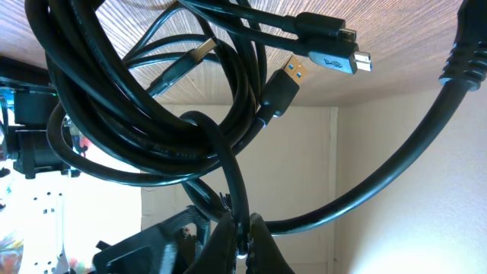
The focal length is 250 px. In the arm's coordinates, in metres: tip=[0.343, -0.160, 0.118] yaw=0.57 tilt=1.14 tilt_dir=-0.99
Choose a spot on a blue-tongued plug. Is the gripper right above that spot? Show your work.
Blue-tongued plug: at (288, 79)
Spot straight below the gripper: (240, 200)
Error right in the picture ≈ 0.026 m
Error up in the picture ≈ -0.034 m (measured in the arm's xy plane; from this camera angle, the point appears above the landing spot)
Picture right, in the arm's axes = (cos(yaw), sin(yaw)) = (cos(0.57), sin(0.57)) = (0.842, 0.540)
Picture up, in the arm's axes = (-sin(yaw), cos(yaw)) = (-0.540, 0.842)
Move = error right × picture right + error up × picture up = 0.026 × (0.842, 0.540) + (-0.034) × (-0.540, 0.842) = (0.040, -0.015) m
New position = tip + move = (0.343, -0.160) + (0.040, -0.015) = (0.383, -0.175) m
Length of the move = √(0.040² + (-0.015)²) = 0.043 m
Lined up (within 0.02 m)? 0.043 ≥ 0.02, so no
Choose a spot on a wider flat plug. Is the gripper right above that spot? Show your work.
Wider flat plug: at (338, 56)
Spot straight below the gripper: (240, 200)
Error right in the picture ≈ 0.042 m
Error up in the picture ≈ -0.009 m (measured in the arm's xy plane; from this camera angle, the point appears above the landing spot)
Picture right, in the arm's axes = (cos(yaw), sin(yaw)) = (cos(0.57), sin(0.57)) = (0.842, 0.540)
Picture up, in the arm's axes = (-sin(yaw), cos(yaw)) = (-0.540, 0.842)
Move = error right × picture right + error up × picture up = 0.042 × (0.842, 0.540) + (-0.009) × (-0.540, 0.842) = (0.040, 0.015) m
New position = tip + move = (0.343, -0.160) + (0.040, 0.015) = (0.383, -0.145) m
Length of the move = √(0.040² + 0.015²) = 0.043 m
Lined up (within 0.02 m)? 0.043 ≥ 0.02, so no
